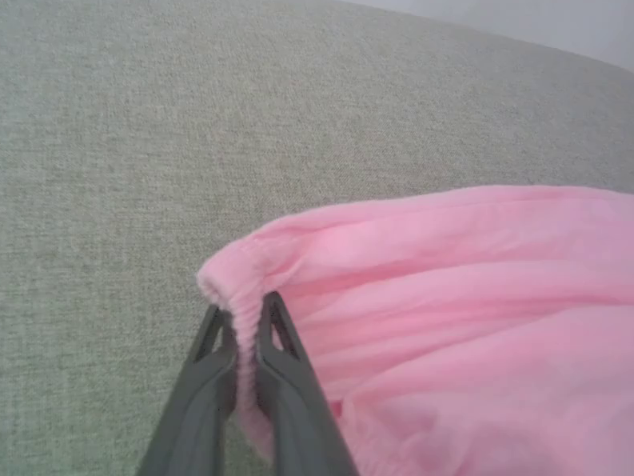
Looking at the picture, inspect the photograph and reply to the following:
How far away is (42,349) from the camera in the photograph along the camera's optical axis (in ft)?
0.32

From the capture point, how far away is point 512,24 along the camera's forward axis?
23.11 inches

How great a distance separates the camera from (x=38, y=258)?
0.359 ft

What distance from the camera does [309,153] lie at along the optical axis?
0.583ft

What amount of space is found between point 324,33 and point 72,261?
0.723 ft

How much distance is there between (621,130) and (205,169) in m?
0.33

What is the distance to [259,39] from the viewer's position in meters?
0.23

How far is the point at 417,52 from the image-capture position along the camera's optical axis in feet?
0.95

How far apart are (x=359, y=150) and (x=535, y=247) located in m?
0.08

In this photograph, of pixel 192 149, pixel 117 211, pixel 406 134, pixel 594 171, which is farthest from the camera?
pixel 594 171

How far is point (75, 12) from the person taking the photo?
0.625 feet

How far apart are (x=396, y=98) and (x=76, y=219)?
0.18 m

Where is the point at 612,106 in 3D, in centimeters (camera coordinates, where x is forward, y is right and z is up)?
(35.5, 24.2, 10.8)

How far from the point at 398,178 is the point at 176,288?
0.11m

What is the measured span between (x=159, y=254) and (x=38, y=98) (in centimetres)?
8.8

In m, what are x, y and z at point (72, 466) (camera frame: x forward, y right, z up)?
(0.089, -0.060, -0.057)

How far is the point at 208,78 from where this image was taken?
18.8cm

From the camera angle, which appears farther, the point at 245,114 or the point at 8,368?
the point at 245,114

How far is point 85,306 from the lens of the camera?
10.7 centimetres

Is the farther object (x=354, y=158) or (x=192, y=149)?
(x=354, y=158)

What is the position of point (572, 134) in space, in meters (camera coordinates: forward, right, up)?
(0.285, 0.168, 0.069)

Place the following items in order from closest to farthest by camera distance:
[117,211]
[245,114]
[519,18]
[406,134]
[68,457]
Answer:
[68,457] → [117,211] → [245,114] → [406,134] → [519,18]

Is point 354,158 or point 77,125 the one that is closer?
point 77,125
